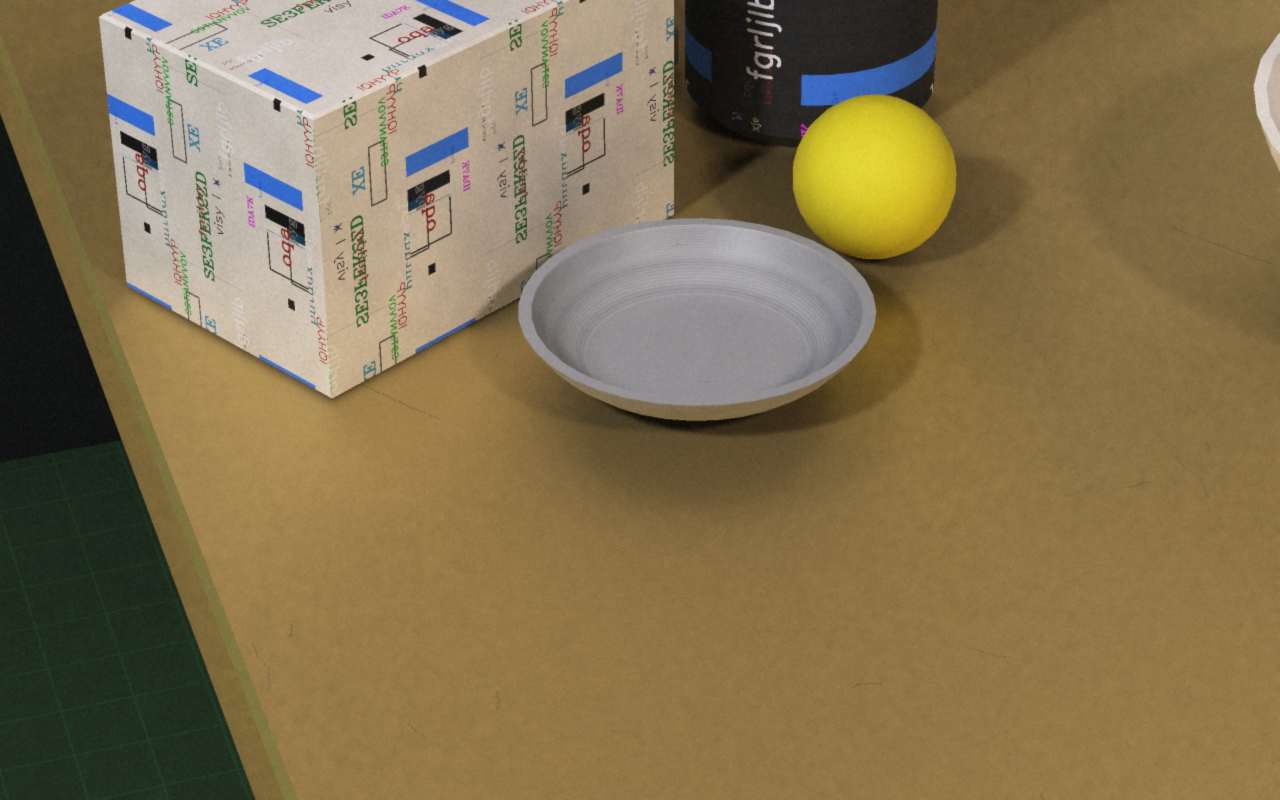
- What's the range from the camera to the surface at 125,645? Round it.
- Roughly 78 inches
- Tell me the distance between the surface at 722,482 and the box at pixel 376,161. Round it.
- Roughly 4 inches
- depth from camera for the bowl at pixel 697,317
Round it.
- Roughly 31 inches
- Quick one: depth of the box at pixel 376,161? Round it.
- Roughly 30 inches
